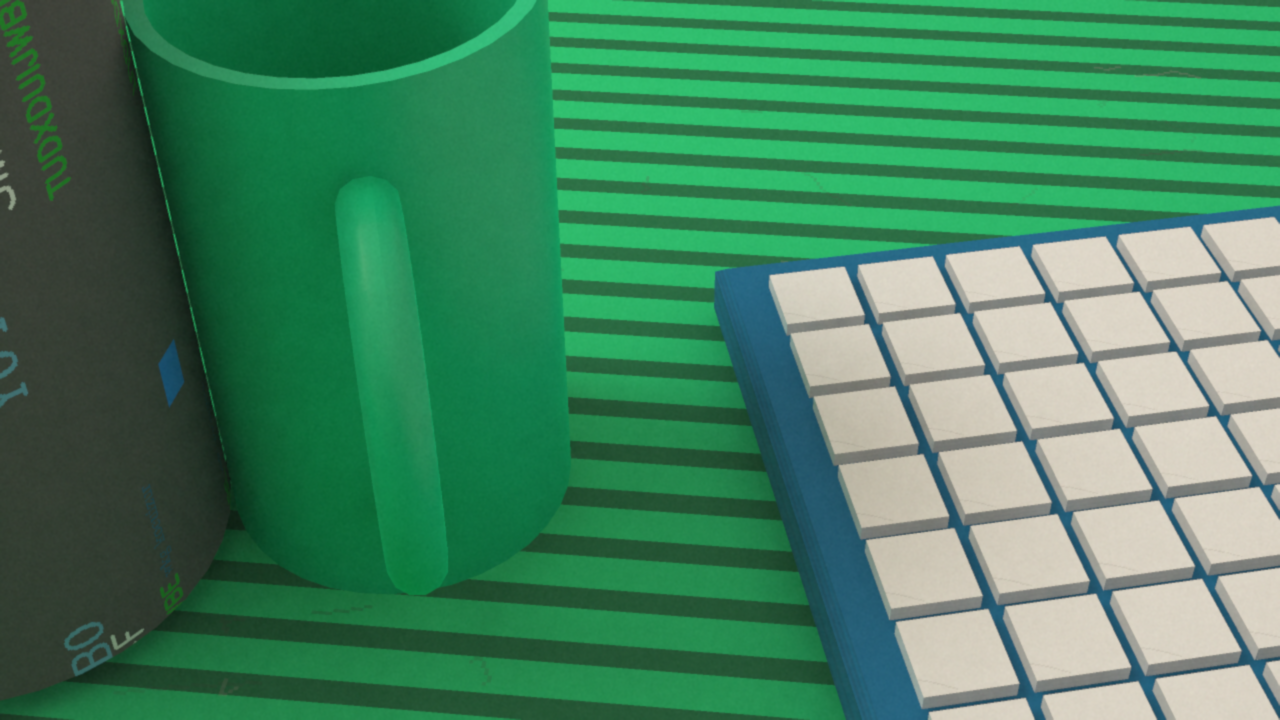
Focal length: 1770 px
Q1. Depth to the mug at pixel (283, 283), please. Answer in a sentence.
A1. I'd say 278mm.

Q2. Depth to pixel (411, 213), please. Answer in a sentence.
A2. I'd say 270mm.

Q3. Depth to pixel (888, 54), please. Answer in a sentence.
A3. I'd say 464mm.

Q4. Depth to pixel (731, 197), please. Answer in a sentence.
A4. I'd say 416mm.

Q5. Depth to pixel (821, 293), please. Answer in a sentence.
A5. I'd say 362mm.

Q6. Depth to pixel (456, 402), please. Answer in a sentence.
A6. I'd say 298mm.

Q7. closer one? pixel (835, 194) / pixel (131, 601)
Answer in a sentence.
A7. Pixel (131, 601) is closer to the camera.

